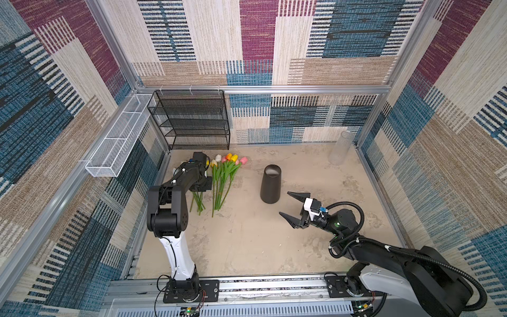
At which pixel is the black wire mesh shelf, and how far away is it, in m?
(188, 122), 1.139 m
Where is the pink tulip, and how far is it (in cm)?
(243, 160), 112.8 cm
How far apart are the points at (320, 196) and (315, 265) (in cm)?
32.8
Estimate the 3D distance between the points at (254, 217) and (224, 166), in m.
0.312
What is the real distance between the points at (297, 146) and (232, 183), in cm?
50.1
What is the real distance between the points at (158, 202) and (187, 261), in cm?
56.4
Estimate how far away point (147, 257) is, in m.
0.828
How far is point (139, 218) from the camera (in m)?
0.959
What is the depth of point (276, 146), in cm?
127.3
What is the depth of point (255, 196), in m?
0.998
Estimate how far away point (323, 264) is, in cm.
80.9
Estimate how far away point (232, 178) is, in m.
1.070
